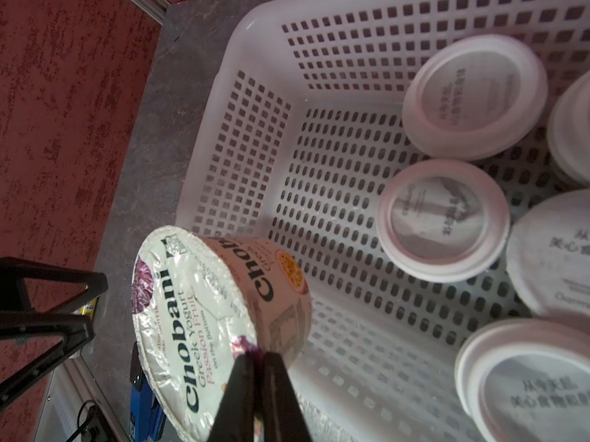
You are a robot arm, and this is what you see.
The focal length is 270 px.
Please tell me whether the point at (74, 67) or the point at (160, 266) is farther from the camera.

the point at (74, 67)

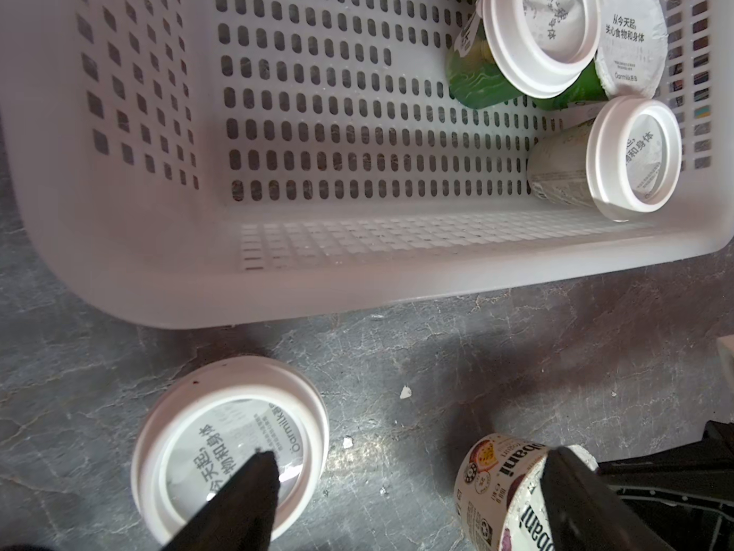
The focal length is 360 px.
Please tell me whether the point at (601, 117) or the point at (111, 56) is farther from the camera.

the point at (601, 117)

